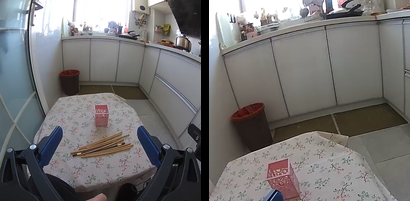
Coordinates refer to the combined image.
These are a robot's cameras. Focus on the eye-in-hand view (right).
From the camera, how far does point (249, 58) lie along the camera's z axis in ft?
4.438

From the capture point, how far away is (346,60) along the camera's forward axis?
1.390m

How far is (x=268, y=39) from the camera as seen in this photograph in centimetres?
131.2

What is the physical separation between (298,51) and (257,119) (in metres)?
0.567

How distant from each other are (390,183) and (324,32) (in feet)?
3.612

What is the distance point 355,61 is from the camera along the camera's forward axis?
139.3 centimetres

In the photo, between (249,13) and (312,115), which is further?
(249,13)

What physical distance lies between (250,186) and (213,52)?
1.009 m

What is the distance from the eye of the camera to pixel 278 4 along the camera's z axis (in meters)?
1.790

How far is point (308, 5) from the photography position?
1.718 m

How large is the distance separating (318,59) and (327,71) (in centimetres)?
11.9

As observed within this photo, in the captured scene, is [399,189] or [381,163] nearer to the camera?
[399,189]

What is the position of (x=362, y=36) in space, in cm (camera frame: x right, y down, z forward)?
(37.5, -50.5, 132.5)

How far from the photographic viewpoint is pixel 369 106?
5.086 feet

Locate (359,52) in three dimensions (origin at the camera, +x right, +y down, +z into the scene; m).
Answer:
(0.369, -0.385, 1.368)

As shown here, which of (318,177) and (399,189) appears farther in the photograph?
(399,189)

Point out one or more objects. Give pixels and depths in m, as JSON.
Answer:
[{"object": "holder", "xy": [283, 177], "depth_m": 0.476}]

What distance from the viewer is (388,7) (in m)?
1.565
